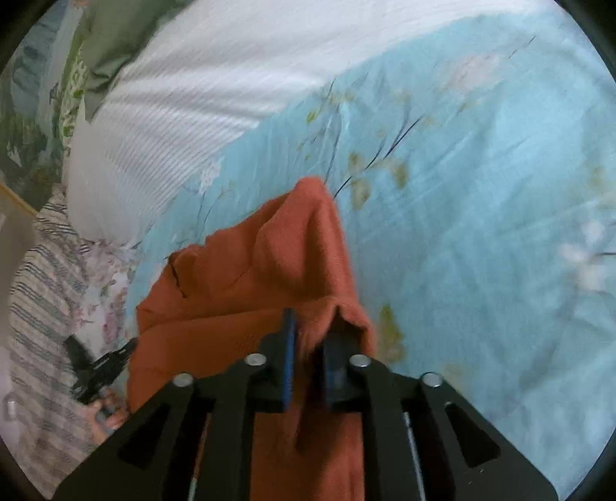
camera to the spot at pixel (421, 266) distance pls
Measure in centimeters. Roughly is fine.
12 cm
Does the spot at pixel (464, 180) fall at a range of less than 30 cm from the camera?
Yes
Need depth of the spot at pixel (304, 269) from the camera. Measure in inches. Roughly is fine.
6 in
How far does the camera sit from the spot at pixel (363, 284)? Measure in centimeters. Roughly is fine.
14 cm
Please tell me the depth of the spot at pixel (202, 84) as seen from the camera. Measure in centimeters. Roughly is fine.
27 cm
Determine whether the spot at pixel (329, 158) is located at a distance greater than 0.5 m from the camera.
No
